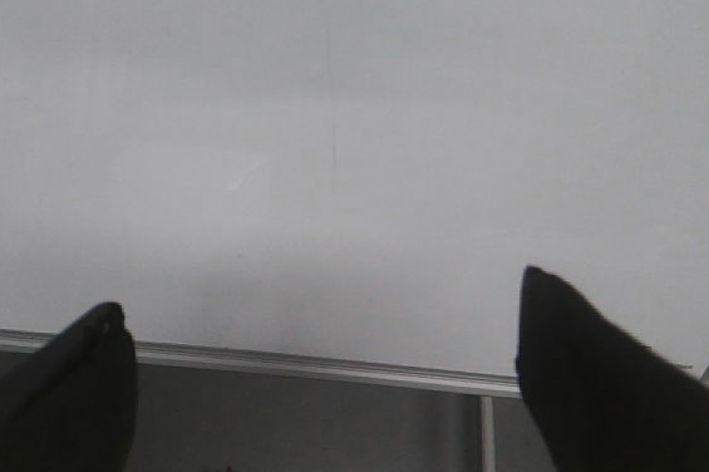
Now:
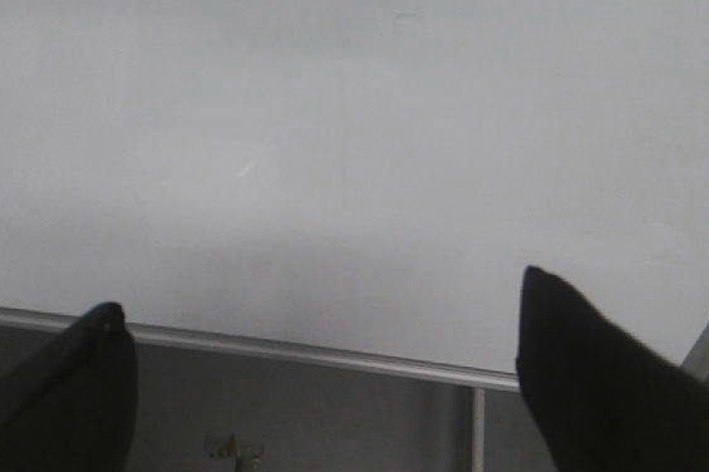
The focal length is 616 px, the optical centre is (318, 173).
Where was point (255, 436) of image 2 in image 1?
[255, 465]
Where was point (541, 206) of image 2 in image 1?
[549, 193]
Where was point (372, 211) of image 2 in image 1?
[369, 206]
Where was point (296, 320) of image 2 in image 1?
[293, 331]
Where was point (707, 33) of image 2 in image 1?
out of view
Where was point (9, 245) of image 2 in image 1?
out of view
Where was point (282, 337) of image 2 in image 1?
[278, 349]
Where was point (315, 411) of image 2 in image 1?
[317, 436]
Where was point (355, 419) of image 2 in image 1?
[359, 444]
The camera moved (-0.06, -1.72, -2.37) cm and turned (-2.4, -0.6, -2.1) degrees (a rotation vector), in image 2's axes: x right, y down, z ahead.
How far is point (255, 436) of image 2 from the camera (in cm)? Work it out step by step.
In image 1: (255, 465)
Lens distortion: small
With the camera's turn undone = (255, 465) rotated by (2.4, 0.6, 2.1) degrees = (253, 431)
Disparity in y = 431 - 436 = -5 px, too small to triangulate
Depth: about 104.4 cm
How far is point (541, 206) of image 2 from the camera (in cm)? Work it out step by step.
In image 1: (549, 193)
Lens distortion: small
With the camera's turn undone = (549, 193) rotated by (2.4, 0.6, 2.1) degrees = (556, 176)
Disparity in y = 176 - 206 = -30 px
Pixels from centre = 176 - 173 = 3 px
Depth = (focal length * move down - pixels from centre * move ahead) / disparity = (616 * (-1.72) - 3 * (-2.37)) / (-30) = (-1059.52 - (-7.11)) / (-30) = -1052.41 / (-30) = 35.1 cm
